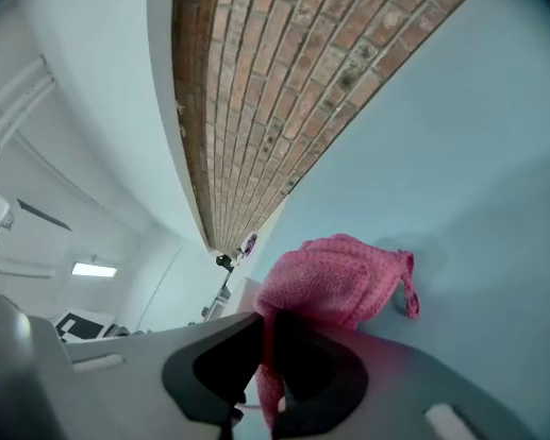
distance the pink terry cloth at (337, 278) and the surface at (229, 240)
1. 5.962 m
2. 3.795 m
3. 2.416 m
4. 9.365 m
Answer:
3
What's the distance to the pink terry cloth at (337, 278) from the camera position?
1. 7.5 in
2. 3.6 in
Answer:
2
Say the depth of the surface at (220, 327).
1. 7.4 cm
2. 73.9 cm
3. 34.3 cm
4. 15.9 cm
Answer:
1
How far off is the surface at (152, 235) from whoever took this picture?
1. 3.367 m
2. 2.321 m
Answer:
1
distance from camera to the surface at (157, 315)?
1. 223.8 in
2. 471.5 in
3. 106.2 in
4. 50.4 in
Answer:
3
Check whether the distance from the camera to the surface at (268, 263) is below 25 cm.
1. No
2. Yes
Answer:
1
